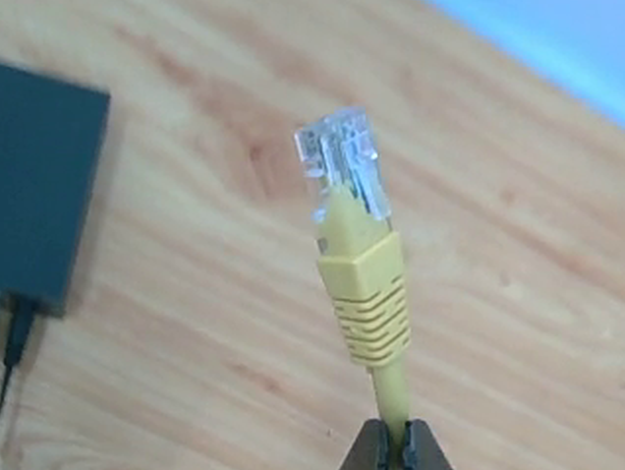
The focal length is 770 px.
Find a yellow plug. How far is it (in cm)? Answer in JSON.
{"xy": [344, 223], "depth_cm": 10.8}
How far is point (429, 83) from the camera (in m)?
0.433
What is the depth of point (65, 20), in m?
0.357
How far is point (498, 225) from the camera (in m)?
0.422
